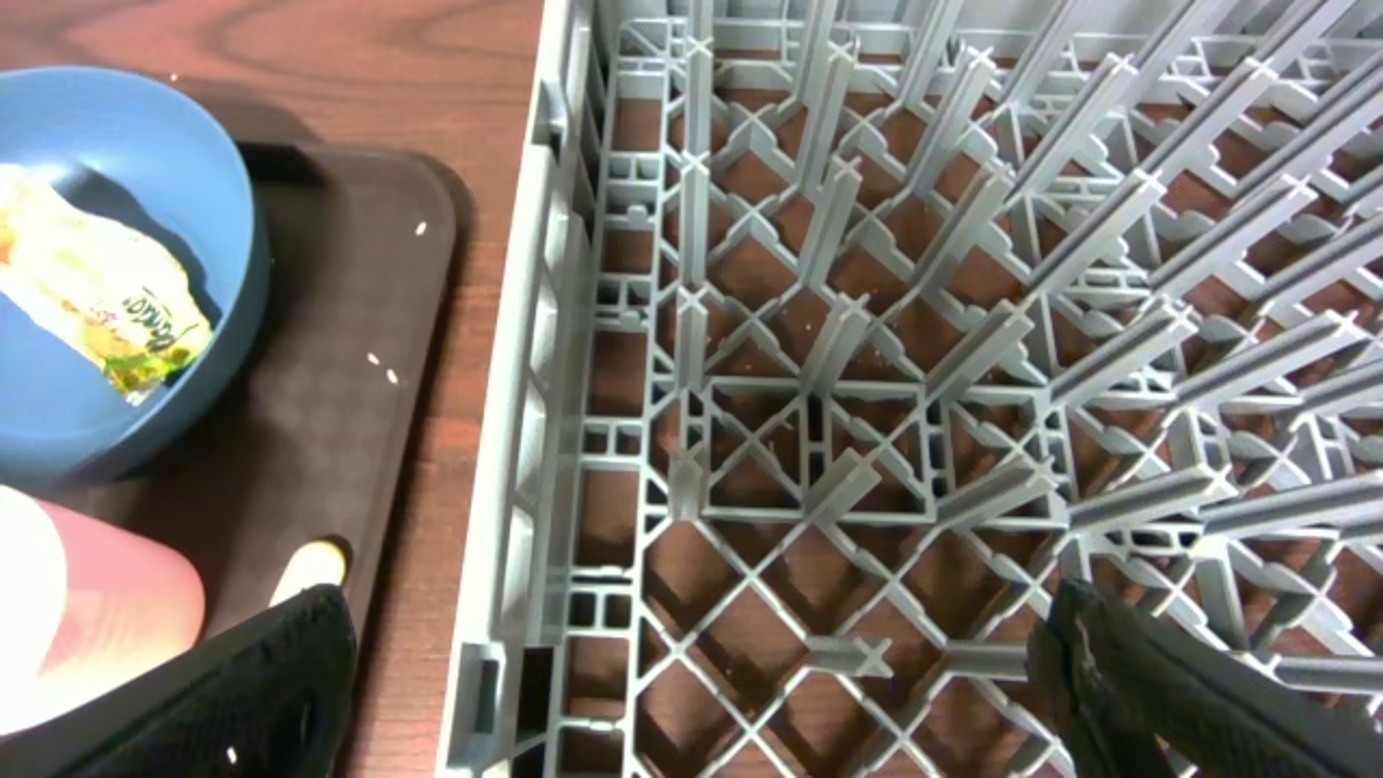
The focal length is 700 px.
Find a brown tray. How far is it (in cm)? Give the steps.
Pixel: (275, 478)
Endpoints: (204, 582), (310, 145)
Size in the image = sqrt((310 - 204)**2 + (582 - 145)**2) = 450 px
Real size ~ 20.5 cm
Distance from the camera = focal length * real size / size in the image = 700 * 20.5 / 450 = 31.9 cm
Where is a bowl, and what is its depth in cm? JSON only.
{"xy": [132, 150], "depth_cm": 32.5}
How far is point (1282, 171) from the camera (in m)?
0.314
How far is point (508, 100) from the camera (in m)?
0.367
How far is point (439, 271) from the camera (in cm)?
32.4
